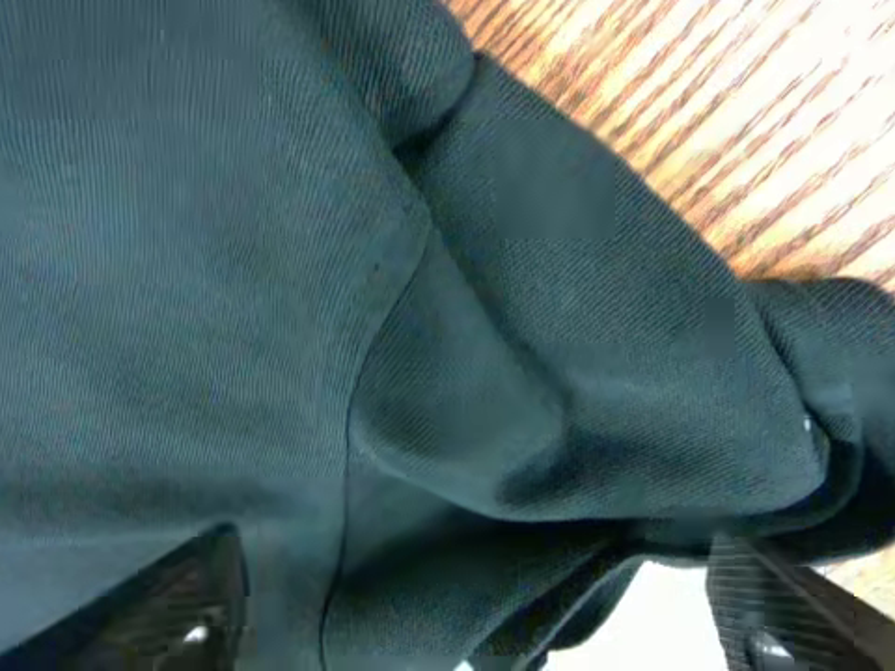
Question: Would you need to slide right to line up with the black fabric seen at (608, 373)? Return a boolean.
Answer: True

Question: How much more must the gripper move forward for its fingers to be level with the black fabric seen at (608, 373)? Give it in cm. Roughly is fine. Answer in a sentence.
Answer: Only counting the approach direction, the black fabric seen at (608, 373) is forward of the fingertip plane by 4 cm.

